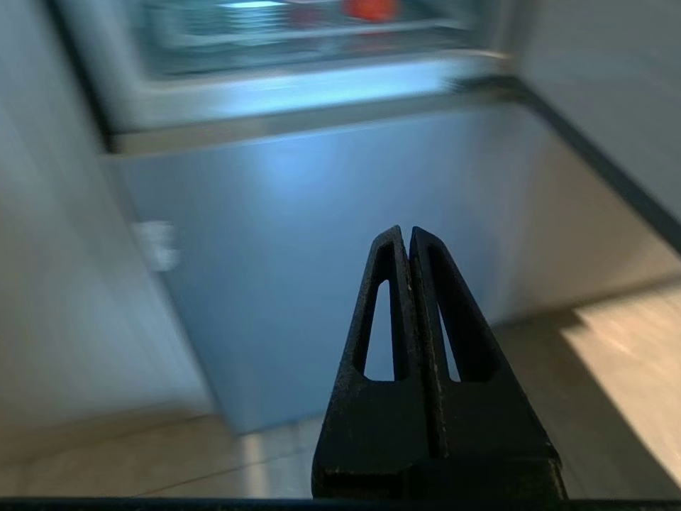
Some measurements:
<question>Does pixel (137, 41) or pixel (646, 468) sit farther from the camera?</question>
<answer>pixel (646, 468)</answer>
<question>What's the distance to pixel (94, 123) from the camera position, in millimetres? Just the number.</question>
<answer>620</answer>
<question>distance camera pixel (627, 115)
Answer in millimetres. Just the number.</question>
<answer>446</answer>
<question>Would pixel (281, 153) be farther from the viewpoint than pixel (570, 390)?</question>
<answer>nope</answer>
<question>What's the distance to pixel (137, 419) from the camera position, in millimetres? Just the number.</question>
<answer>1094</answer>
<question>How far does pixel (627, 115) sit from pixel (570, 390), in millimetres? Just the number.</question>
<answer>952</answer>
